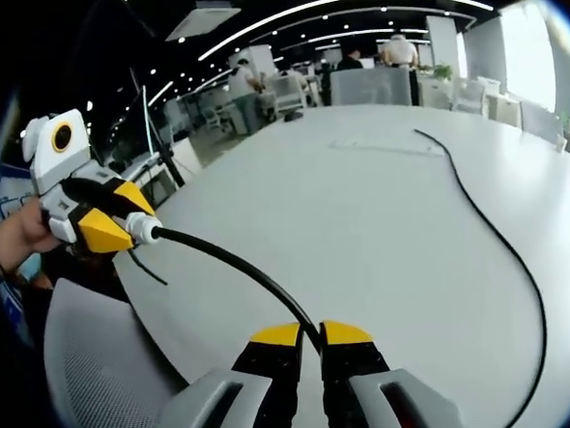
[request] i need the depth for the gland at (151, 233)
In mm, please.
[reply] Close to 102 mm.
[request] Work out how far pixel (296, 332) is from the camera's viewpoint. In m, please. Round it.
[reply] Close to 0.09 m.
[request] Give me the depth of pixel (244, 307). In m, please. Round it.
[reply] 0.23 m, roughly.
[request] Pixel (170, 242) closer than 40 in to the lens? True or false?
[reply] True
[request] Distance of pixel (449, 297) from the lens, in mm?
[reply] I'd say 153 mm.
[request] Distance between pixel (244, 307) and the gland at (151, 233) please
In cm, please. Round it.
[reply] Straight line: 17 cm.
